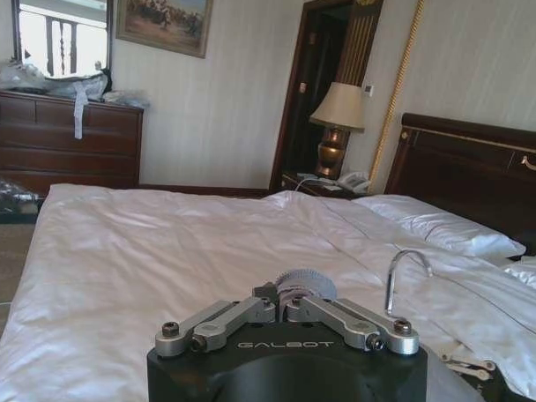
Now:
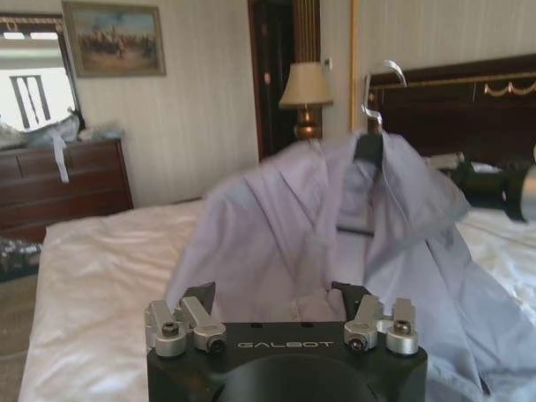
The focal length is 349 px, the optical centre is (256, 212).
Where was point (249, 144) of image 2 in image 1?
[267, 147]
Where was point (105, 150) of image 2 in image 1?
[126, 117]
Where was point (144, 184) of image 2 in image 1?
[154, 160]
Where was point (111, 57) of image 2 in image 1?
[155, 26]
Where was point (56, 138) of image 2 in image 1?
[80, 93]
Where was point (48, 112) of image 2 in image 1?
[74, 63]
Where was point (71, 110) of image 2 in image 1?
[101, 68]
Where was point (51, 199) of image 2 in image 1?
[59, 152]
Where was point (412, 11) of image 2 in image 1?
[468, 63]
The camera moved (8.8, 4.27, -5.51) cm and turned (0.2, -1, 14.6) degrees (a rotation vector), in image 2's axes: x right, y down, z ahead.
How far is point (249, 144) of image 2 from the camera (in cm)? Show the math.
In image 1: (267, 147)
Lens distortion: small
Without the rotation = (267, 147) rotated by (-0.2, 1, -14.6) degrees = (256, 147)
Shift in x = 256 - 249 = 7 px, too small to triangulate
Depth by eye ≈ 409.8 cm
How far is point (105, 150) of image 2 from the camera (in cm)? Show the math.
In image 1: (126, 117)
Lens distortion: small
Without the rotation = (126, 117) rotated by (-0.2, 1, -14.6) degrees = (114, 154)
Shift in x = 114 - 105 = 9 px, too small to triangulate
Depth by eye ≈ 291.5 cm
